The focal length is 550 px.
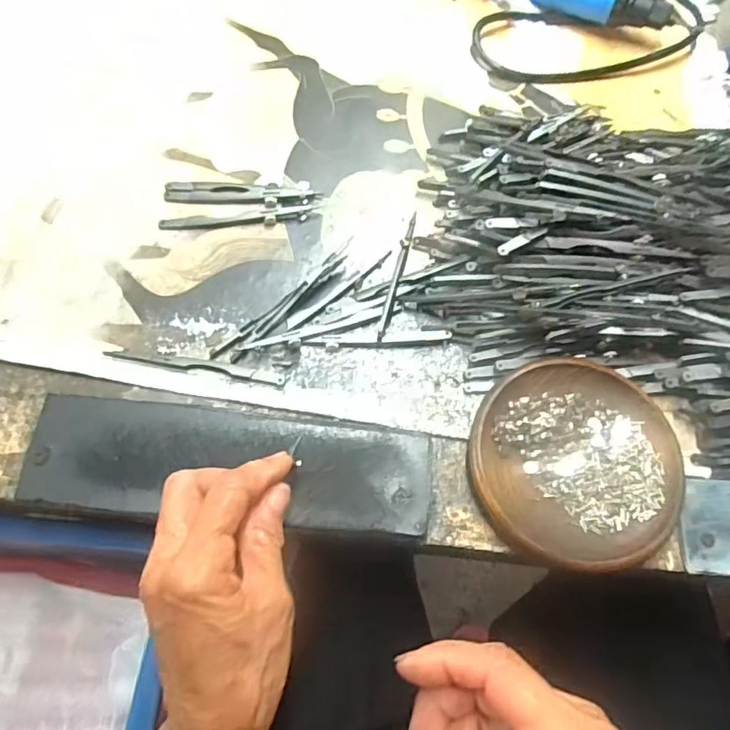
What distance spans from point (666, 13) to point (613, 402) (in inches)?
13.67

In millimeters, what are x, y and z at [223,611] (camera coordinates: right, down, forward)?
(-55, 95, 211)

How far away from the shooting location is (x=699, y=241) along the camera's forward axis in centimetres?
32.4

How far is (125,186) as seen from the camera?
0.38 m

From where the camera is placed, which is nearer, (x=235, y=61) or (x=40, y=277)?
(x=40, y=277)

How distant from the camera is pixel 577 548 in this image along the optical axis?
28.6 cm

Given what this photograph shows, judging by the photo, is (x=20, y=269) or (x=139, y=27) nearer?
(x=20, y=269)

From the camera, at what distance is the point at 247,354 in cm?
33.2

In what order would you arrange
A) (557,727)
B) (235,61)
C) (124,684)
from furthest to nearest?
(235,61) → (124,684) → (557,727)

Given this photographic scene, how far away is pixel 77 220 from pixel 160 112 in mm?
112

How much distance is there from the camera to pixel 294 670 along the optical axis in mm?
358

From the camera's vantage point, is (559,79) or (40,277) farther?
(559,79)

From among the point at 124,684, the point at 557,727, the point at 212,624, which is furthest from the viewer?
the point at 124,684

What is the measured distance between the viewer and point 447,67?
0.45 meters

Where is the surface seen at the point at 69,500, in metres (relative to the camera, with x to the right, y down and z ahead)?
(-0.152, 0.069, 0.280)

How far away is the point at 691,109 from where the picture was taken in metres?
0.44

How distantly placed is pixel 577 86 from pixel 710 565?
1.203 feet

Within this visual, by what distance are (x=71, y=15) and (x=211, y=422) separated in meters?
0.39

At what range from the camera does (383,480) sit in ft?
0.96

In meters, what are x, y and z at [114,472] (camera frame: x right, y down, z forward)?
(-0.131, 0.056, 0.285)

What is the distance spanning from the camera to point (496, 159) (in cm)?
34.8

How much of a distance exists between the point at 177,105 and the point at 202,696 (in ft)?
1.29

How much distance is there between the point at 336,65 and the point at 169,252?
21.8cm
